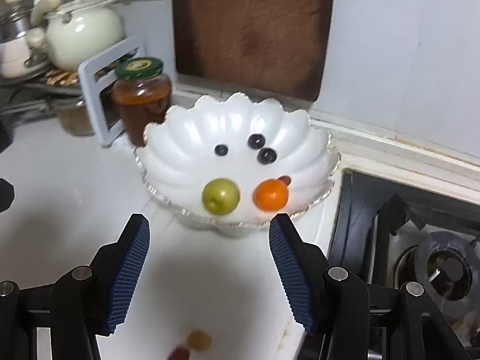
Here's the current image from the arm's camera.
the orange seen at [271, 193] grip opening (centimetres) = 4.5
nearer of the green fruit seen at [221, 193] and the scalloped white dish seen at [178, 161] = green fruit
the orange seen at [271, 193] depth (from camera) (centimetres) = 34.2
